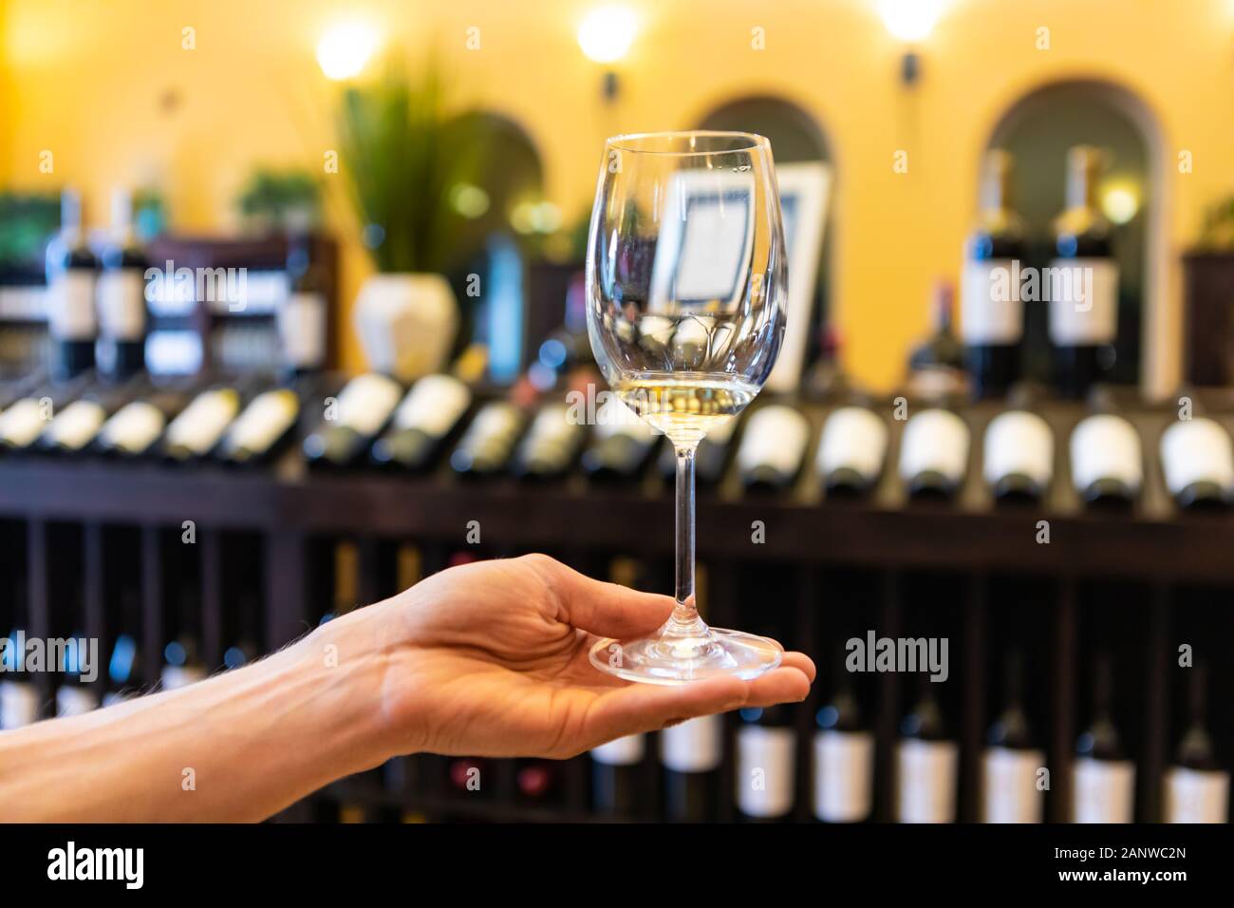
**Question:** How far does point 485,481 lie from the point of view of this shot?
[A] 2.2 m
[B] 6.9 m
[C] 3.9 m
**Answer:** [A] 2.2 m

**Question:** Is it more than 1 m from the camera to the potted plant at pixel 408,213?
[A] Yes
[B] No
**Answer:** [A] Yes

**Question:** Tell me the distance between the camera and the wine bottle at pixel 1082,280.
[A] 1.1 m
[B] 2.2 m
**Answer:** [B] 2.2 m

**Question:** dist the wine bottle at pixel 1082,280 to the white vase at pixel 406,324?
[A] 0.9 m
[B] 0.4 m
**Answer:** [A] 0.9 m

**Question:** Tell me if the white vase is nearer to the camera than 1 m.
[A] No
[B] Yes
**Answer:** [A] No

